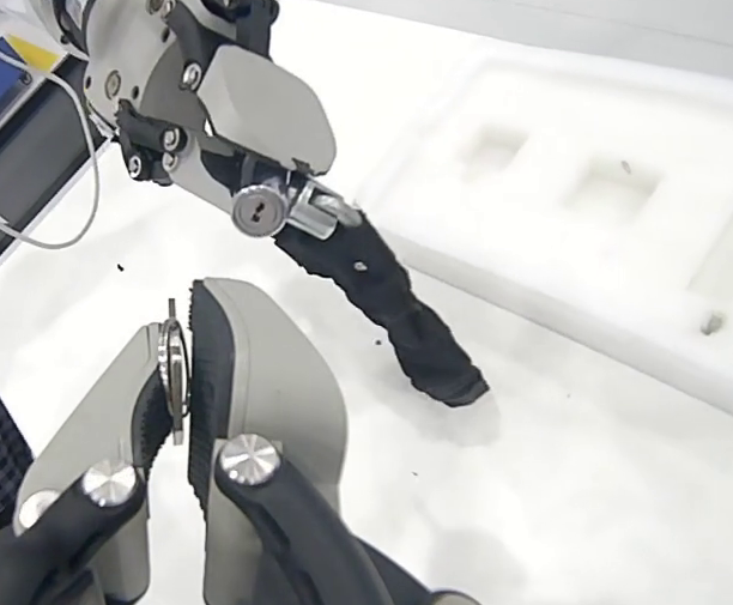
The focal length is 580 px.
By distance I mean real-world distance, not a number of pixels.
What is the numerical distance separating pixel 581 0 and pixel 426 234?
1215mm

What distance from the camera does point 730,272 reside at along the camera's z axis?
415 mm

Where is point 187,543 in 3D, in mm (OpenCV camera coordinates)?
(-141, 195, 430)

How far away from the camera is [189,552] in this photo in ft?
1.397

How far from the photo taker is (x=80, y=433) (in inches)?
3.48

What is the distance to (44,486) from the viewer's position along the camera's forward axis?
0.256ft

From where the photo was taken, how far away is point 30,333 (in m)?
0.584

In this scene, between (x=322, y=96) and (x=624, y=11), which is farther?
(x=624, y=11)

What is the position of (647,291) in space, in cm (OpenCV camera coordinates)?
(17.2, -0.5, 41.8)

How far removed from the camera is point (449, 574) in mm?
388

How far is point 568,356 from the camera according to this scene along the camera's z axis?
444 millimetres

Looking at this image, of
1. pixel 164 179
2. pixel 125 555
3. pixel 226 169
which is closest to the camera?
pixel 125 555

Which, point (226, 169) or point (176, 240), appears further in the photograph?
point (176, 240)

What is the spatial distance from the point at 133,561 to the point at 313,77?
2.132 feet

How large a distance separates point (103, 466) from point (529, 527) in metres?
0.365

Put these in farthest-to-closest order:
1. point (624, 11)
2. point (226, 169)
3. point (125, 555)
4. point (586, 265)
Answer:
point (624, 11) > point (586, 265) > point (226, 169) > point (125, 555)

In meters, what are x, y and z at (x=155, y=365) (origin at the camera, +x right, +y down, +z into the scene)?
(-0.040, 0.012, 0.103)

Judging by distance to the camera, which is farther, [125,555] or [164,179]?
[164,179]

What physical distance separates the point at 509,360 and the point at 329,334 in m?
0.140

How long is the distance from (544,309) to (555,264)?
40 millimetres

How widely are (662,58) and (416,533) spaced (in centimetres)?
125.1

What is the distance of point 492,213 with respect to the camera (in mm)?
472

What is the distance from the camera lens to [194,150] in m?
0.218
